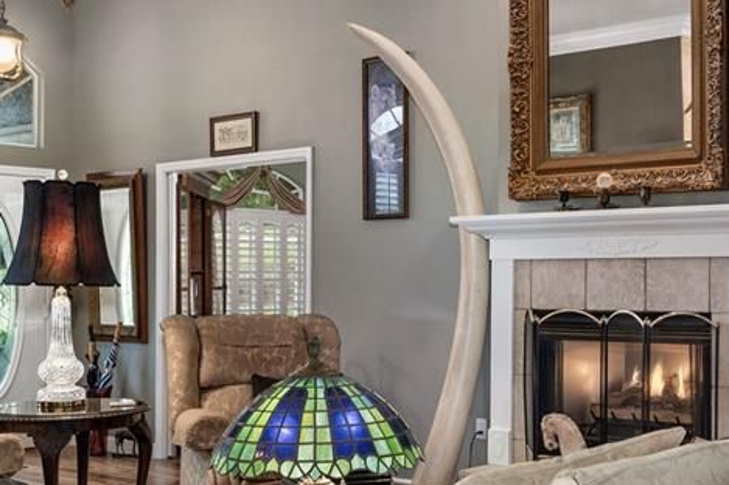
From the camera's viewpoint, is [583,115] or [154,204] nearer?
[583,115]

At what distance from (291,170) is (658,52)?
4671mm

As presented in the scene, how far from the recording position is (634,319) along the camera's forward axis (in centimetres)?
504

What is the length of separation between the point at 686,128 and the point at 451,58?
1.58 metres

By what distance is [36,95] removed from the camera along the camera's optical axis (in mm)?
8318

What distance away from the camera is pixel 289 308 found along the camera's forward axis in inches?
336

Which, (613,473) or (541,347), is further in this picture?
(541,347)

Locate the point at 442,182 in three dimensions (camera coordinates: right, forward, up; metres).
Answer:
(0.42, 6.16, 0.32)

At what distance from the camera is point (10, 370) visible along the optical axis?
26.4 ft

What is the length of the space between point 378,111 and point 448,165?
839mm

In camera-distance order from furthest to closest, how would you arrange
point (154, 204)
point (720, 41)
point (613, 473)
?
point (154, 204) → point (720, 41) → point (613, 473)

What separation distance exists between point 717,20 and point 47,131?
5148 mm

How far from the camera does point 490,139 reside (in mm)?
5910

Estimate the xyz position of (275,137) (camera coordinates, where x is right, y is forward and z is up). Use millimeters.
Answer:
(-529, 7062, 630)

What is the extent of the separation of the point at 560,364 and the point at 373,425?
352 cm

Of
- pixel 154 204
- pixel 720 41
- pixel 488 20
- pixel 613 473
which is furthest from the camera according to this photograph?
pixel 154 204

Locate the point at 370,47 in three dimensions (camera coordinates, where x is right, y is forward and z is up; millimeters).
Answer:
(40, 6342, 1057)

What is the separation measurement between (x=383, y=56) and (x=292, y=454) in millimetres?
4185

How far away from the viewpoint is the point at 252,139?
7.16 metres

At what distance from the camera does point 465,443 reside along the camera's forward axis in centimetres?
577

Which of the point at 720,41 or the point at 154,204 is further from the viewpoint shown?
the point at 154,204

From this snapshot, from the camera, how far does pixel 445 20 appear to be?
6.14 metres

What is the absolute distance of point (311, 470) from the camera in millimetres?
1858
